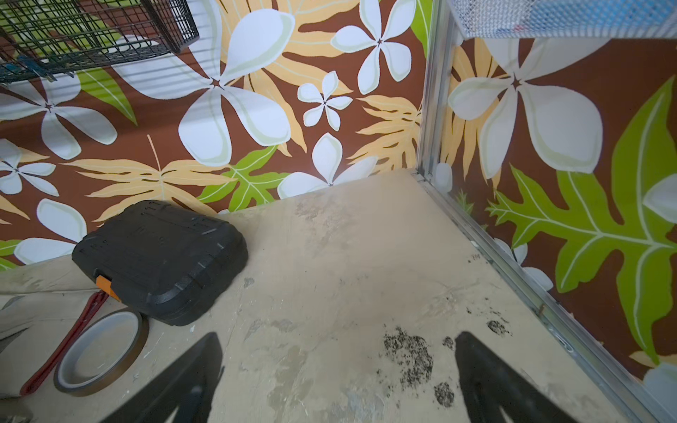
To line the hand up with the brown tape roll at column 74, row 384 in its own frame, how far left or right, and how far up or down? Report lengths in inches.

Shift 12.1 in to the left and 8.0 in down.

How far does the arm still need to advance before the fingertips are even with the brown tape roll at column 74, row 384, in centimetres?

Roughly 9.7 cm ahead of the tips.

